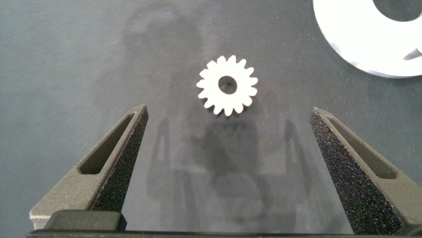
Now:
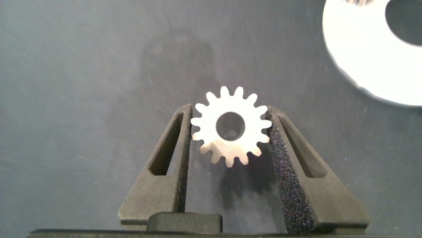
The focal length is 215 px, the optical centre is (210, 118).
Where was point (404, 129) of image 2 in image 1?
[380, 98]
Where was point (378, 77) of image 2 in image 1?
[361, 47]
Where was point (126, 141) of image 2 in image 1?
[117, 105]
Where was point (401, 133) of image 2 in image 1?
[378, 101]
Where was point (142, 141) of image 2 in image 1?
[132, 105]
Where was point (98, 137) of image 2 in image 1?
[88, 100]
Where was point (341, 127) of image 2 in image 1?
[324, 95]
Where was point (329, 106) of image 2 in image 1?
[314, 74]
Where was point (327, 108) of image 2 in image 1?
[312, 76]
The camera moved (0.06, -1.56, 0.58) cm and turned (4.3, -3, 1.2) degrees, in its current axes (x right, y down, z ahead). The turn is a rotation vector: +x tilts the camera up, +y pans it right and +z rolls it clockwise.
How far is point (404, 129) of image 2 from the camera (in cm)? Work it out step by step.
Same point in image 1: (380, 98)
Lens distortion: small
With the camera's turn undone = (380, 98) rotated by (-4.3, 3, -1.2) degrees = (398, 110)
Shift in y = 110 - 129 = -19 px
Pixels from centre = 110 - 118 = -8 px
Depth = (focal length * move down - pixels from centre * move ahead) / shift = (215 * (-1.56) - (-8) * 0.58) / (-19) = (-335.4 - (-4.64)) / (-19) = -330.76 / (-19) = 17.4 cm
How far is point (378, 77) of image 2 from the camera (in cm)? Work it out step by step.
Same point in image 1: (361, 47)
Lens distortion: small
With the camera's turn undone = (361, 47) rotated by (-4.3, 3, -1.2) degrees = (373, 59)
Shift in y = 59 - 77 = -18 px
Pixels from centre = 59 - 118 = -59 px
Depth = (focal length * move down - pixels from centre * move ahead) / shift = (215 * (-1.56) - (-59) * 0.58) / (-18) = (-335.4 - (-34.22)) / (-18) = -301.18 / (-18) = 16.7 cm
